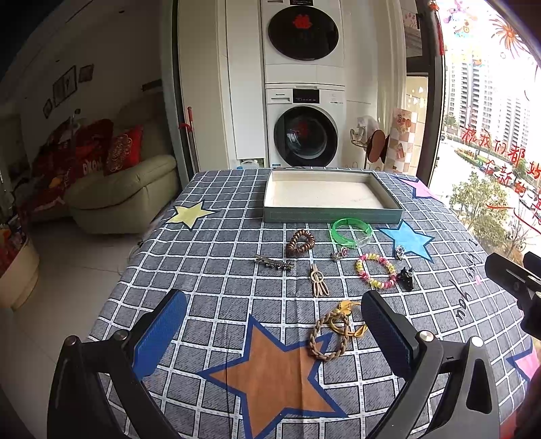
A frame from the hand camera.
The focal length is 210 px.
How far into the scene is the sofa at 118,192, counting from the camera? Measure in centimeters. 96.8 cm
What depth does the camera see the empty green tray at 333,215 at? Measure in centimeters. 38.8 cm
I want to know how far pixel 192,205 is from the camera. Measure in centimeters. 48.6 cm
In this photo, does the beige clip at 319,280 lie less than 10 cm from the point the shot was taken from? No
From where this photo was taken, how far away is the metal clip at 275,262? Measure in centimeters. 31.3 cm
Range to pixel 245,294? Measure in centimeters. 27.6 cm
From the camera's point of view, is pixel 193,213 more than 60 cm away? No
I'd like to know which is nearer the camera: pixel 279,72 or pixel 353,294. Pixel 353,294
